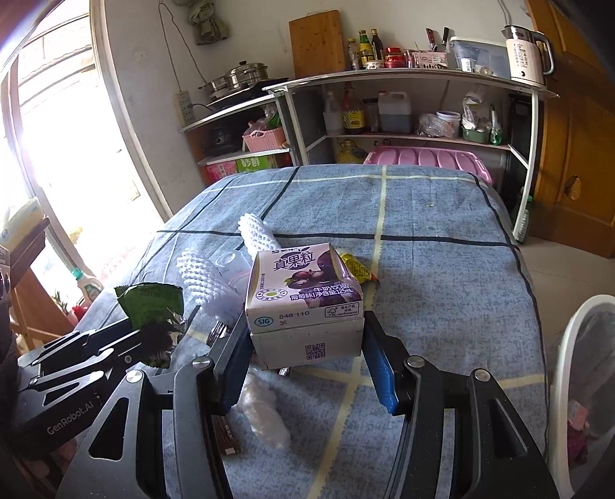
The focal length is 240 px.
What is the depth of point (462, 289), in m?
0.172
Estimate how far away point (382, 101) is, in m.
0.912
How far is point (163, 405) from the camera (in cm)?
6.1
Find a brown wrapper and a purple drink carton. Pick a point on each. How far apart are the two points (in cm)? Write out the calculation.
Brown wrapper: pixel (225, 434), depth ≈ 12.5 cm
Purple drink carton: pixel (304, 303), depth ≈ 9.5 cm
Difference in the image plane ≈ 12.0 cm
Depth difference = 12.5 - 9.5 = 3.0 cm
Total distance = sqrt(difference in the image plane^2 + depth difference^2) = sqrt(12.0^2 + 3.0^2) = 12.4 cm
